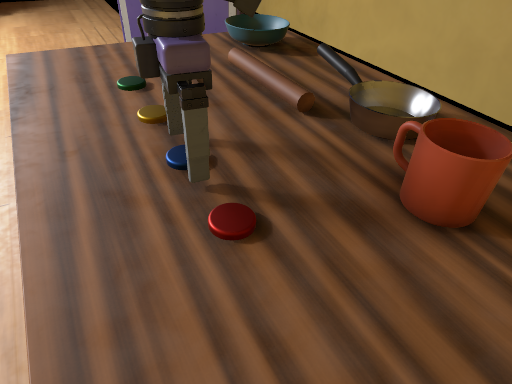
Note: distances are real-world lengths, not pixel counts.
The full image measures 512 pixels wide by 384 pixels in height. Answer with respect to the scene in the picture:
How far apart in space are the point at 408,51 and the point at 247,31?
9.056 feet

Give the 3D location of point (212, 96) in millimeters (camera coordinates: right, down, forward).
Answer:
(-78, -171, 650)

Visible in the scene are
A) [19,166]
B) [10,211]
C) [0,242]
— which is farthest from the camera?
[10,211]

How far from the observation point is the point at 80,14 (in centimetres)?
454.7

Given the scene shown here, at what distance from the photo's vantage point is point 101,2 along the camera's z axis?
16.835 ft

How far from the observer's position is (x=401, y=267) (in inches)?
13.85

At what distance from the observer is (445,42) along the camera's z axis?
9.183 ft

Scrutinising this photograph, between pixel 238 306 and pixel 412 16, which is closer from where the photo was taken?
pixel 238 306

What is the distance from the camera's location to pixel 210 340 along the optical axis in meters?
0.28

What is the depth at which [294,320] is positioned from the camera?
0.30 metres

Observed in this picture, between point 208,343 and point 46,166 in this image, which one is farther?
point 46,166

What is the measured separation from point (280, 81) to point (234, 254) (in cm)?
38.1

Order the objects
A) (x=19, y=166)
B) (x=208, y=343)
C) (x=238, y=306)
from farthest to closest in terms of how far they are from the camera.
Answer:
1. (x=19, y=166)
2. (x=238, y=306)
3. (x=208, y=343)

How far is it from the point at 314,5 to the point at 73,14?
9.778 ft

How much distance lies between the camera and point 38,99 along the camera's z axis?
0.61 m

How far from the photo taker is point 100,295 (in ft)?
1.03

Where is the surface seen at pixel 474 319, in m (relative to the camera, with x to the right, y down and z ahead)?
(0.186, 0.109, 0.309)

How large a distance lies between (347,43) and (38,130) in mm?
3688

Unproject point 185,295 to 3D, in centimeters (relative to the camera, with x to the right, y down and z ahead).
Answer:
(-6.2, 9.0, 31.7)

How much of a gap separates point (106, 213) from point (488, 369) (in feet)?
1.24

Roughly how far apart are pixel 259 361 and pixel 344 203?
0.22 m

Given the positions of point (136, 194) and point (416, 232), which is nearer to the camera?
point (416, 232)

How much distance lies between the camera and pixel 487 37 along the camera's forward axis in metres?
2.53
